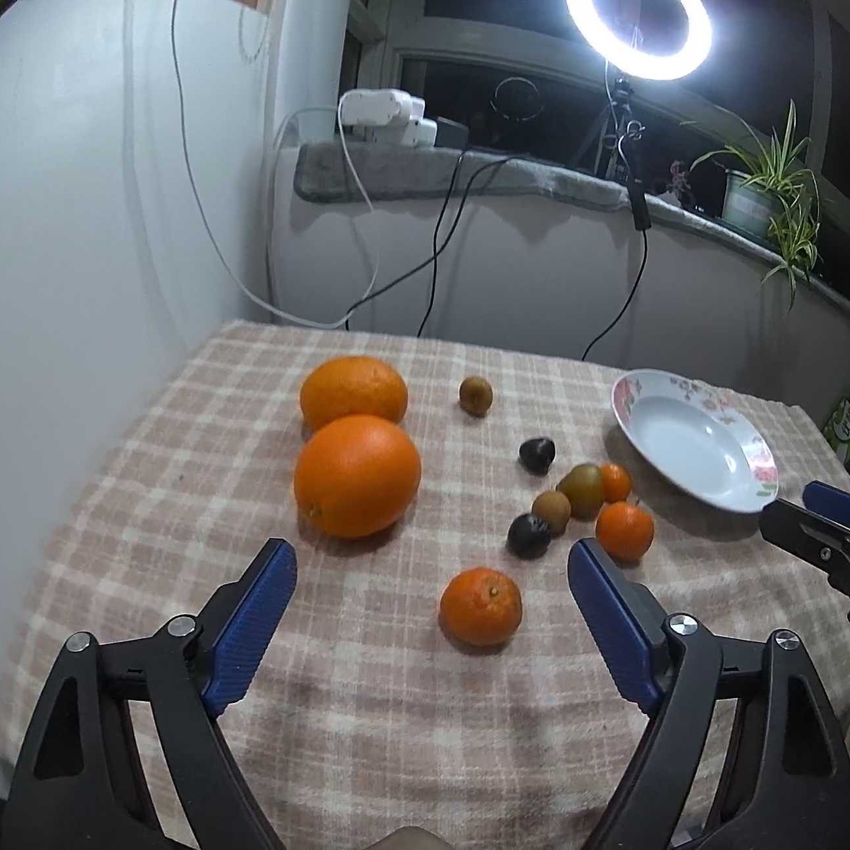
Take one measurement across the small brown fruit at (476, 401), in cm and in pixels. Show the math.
Real size: about 3.1 cm
Endpoints: (476, 376), (476, 416)
Apparent size = 416 - 376 = 40 px
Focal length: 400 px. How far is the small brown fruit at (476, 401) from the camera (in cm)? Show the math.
Depth = focal length * real size / apparent size = 400 * 3.1 / 40 = 31.0 cm
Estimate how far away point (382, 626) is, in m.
0.183
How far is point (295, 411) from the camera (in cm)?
30.1
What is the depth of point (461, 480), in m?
0.267
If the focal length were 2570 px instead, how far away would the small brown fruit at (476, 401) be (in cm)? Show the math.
Depth = focal length * real size / apparent size = 2570 * 3.1 / 40 = 199.2 cm
